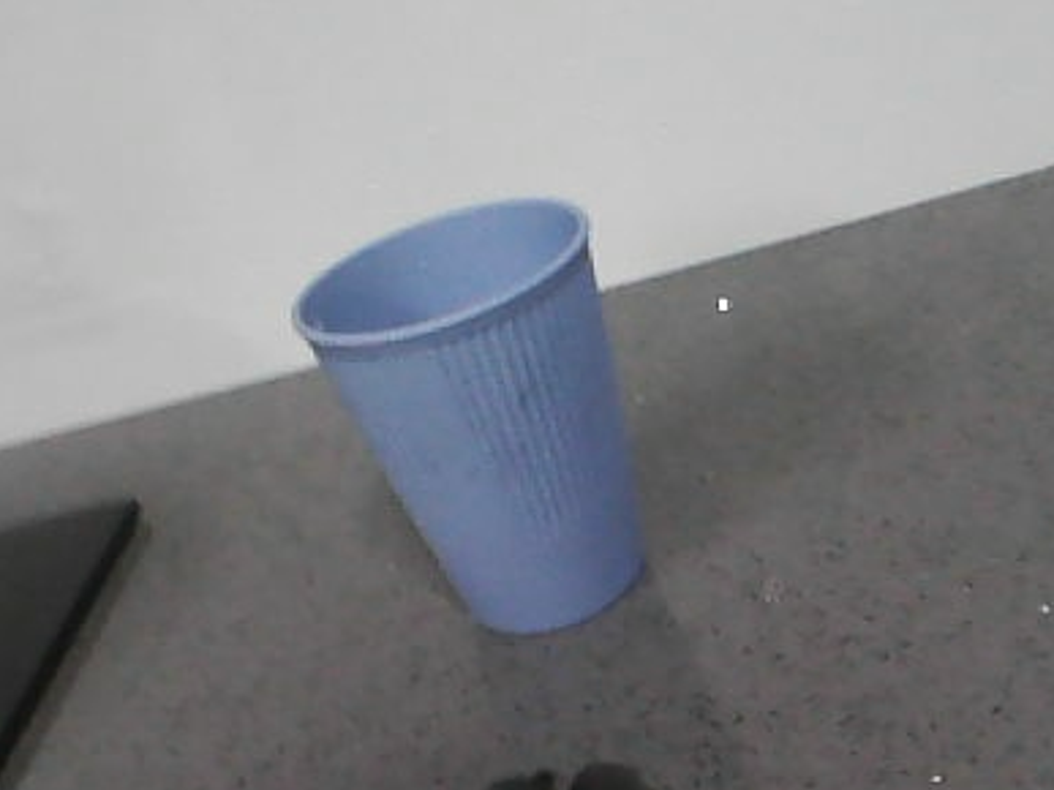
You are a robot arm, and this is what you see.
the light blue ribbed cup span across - 6.6 centimeters.
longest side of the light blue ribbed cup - 11.9 centimeters.
